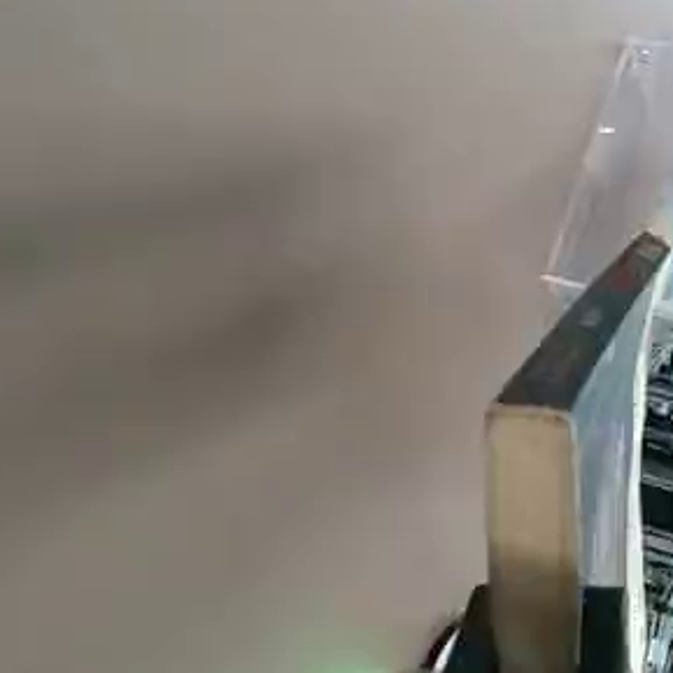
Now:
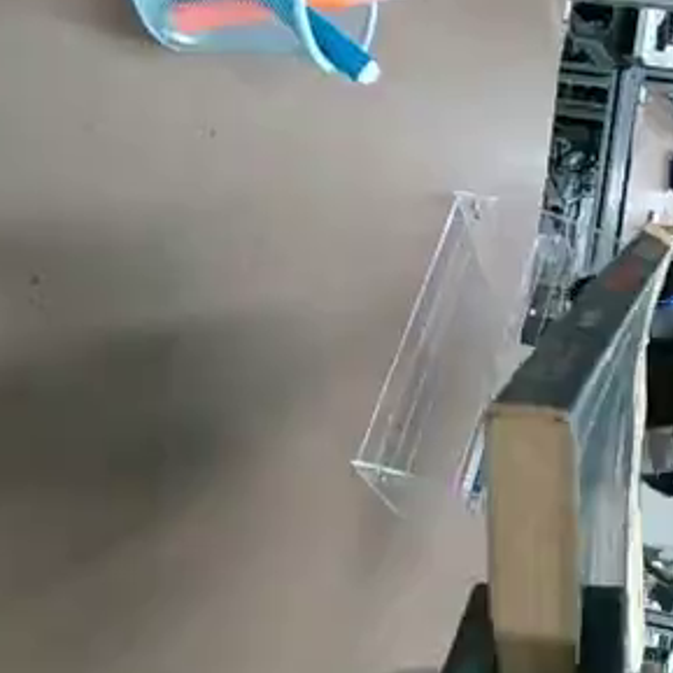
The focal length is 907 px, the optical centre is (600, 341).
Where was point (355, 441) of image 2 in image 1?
[543, 260]
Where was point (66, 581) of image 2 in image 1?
[362, 358]
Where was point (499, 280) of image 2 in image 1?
[661, 119]
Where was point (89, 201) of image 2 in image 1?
[370, 80]
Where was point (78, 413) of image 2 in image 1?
[366, 238]
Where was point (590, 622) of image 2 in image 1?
on the gripper
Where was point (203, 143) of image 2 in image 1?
[440, 24]
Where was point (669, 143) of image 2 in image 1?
out of view
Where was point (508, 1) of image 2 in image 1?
out of view
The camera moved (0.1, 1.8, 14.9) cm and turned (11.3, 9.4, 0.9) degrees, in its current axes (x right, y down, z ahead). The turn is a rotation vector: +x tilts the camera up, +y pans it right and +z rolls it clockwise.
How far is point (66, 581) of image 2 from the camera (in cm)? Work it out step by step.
Same point in image 1: (362, 358)
Lens distortion: too large to triangulate
Estimated depth ≈ 49.1 cm
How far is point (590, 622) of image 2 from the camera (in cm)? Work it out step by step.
Same point in image 1: it moves with the camera, so can't triangulate
Estimated depth ≈ 13.4 cm
